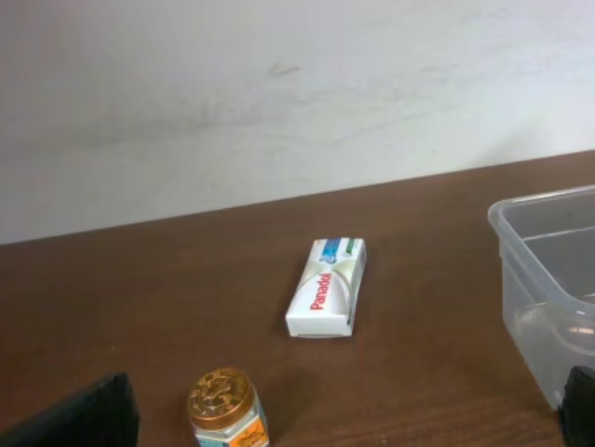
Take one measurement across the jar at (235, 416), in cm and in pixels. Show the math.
Physical size ≈ 3.8 cm
Opposite edges: (195, 430), (260, 408)
Size in the image = √((260 − 195)² + (430 − 408)²) = 69 px
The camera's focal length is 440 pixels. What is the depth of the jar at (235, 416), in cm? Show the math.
Distance from the camera = focal length × physical size ÷ size in the image = 440 × 3.8 ÷ 69 = 24.2 cm
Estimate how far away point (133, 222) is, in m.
0.62
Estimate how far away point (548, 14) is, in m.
0.54
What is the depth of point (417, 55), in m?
0.55
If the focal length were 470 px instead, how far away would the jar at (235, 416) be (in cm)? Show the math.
Distance from the camera = focal length × physical size ÷ size in the image = 470 × 3.8 ÷ 69 = 25.9 cm
